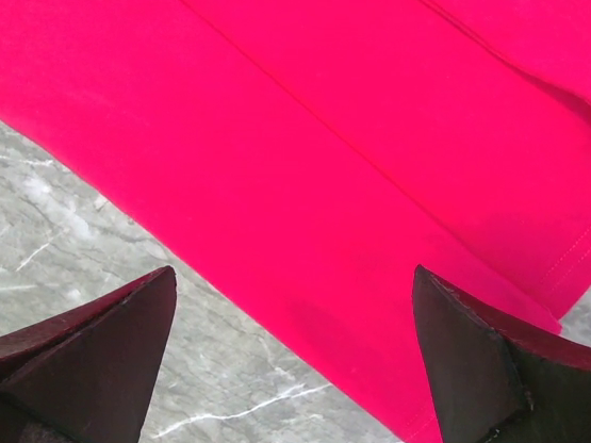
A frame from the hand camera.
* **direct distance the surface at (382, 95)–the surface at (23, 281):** 24.4 centimeters
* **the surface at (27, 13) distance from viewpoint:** 22.6 centimeters
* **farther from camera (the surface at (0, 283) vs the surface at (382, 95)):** The surface at (0, 283)
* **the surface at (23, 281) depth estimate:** 26.6 centimeters
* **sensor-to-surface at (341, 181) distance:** 21.8 centimeters
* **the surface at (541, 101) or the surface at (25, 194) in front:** The surface at (541, 101)
